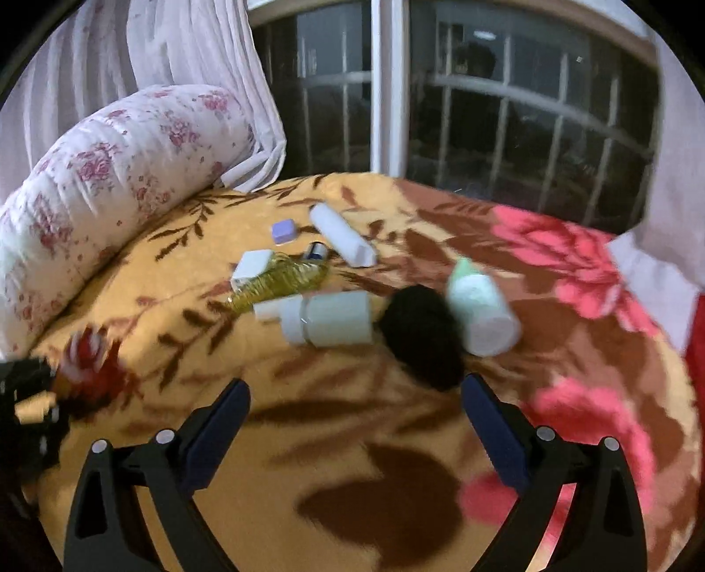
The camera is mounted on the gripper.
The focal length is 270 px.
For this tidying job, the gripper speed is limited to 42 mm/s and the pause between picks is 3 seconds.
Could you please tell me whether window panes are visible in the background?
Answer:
Yes, window panes are visible in the background.
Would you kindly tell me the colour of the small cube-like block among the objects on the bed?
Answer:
The small block is purple.
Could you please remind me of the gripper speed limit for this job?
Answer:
The gripper speed limit is 42 mm/s.
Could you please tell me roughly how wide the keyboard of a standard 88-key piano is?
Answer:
A standard 88-key piano keyboard is roughly 1.2 metres wide.
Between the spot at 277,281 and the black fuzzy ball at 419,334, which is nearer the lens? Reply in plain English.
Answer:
Looks like the black fuzzy ball.
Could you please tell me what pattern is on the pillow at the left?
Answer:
The pillow has a floral pattern.
